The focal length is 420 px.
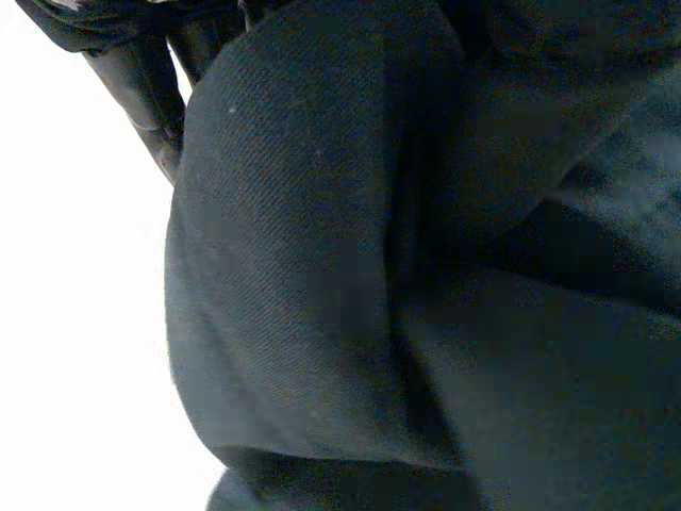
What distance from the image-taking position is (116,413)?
0.595 meters

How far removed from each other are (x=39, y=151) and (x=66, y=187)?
0.055 meters

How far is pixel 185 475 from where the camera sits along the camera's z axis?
0.383m

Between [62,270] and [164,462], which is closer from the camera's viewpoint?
[164,462]

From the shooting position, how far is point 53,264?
55.9 cm

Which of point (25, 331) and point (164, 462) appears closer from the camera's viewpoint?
point (164, 462)

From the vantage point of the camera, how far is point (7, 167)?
1.758 ft

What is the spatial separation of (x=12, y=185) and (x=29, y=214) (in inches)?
1.60

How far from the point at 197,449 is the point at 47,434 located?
0.985 feet

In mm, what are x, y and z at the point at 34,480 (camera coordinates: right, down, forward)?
(-413, 299, 559)

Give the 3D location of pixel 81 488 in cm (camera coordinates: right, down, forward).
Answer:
(-31.6, 27.8, 50.3)

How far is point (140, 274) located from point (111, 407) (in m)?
0.194

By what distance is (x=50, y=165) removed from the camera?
1.815 ft

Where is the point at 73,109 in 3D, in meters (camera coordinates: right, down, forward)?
(-0.362, -0.203, 0.560)

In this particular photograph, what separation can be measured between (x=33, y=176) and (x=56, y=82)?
0.129 m

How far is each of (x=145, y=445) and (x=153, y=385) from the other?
0.129 m

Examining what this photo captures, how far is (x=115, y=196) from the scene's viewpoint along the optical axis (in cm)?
58.5

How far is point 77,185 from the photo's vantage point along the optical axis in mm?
566

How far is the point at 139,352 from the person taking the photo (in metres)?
0.604

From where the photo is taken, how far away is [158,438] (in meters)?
0.494
